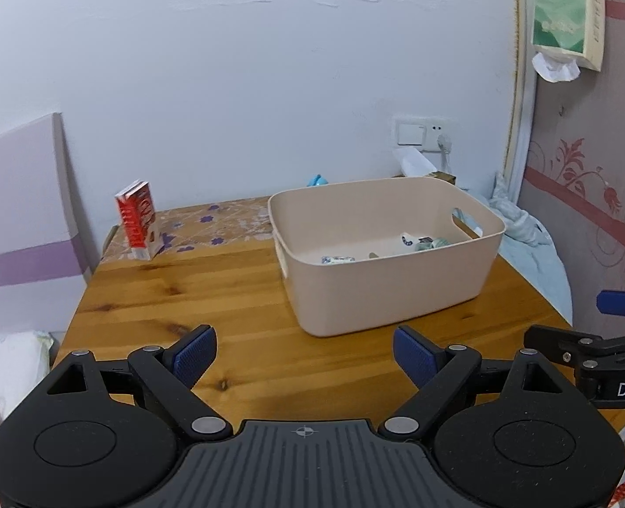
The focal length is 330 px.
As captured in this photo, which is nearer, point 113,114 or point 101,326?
point 101,326

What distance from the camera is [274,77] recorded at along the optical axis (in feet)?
2.041

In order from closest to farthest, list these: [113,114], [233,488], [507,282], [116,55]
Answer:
[233,488] < [507,282] < [116,55] < [113,114]

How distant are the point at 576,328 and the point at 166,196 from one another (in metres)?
1.116

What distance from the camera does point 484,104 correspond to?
73.9cm

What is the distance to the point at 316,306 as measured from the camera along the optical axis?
0.348m

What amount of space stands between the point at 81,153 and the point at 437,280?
773mm

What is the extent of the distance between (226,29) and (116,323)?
590 mm

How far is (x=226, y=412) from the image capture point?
0.987 ft

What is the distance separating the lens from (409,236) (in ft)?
1.839

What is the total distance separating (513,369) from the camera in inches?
3.07

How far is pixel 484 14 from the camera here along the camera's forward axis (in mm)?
595

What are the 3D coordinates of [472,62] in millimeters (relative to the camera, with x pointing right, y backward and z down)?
(418, -670, -496)

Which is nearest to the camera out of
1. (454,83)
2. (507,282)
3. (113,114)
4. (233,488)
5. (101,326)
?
(233,488)

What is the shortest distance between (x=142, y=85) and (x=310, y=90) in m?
0.368

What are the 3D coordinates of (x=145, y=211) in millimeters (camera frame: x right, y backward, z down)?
(-286, -508, -73)

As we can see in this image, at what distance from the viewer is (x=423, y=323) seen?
402 millimetres

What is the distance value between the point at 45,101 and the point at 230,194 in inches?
20.95

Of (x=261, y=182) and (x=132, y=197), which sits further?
(x=261, y=182)

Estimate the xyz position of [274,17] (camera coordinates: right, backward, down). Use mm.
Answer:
(-77, -549, -492)

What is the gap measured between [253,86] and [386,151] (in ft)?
1.164

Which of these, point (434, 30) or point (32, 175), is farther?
point (434, 30)

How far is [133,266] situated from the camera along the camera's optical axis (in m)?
0.522
